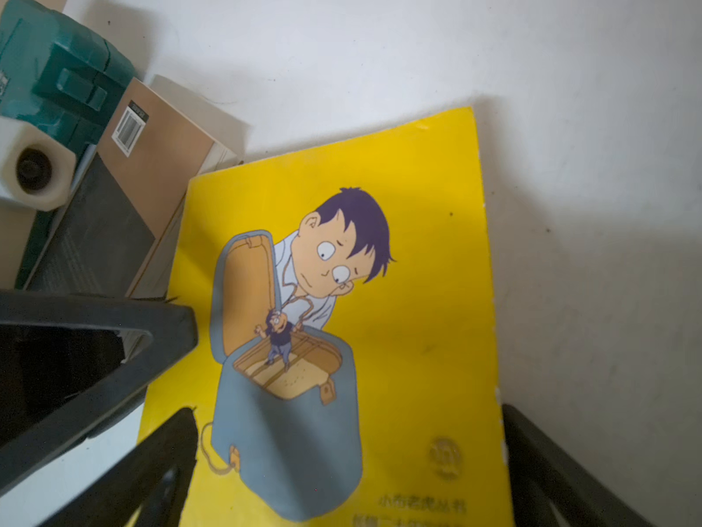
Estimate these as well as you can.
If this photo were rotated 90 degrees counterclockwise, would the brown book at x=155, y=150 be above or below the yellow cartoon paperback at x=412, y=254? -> below
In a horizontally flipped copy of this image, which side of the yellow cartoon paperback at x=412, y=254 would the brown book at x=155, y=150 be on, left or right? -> right
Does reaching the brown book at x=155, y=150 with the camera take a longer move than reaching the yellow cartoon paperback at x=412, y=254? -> yes
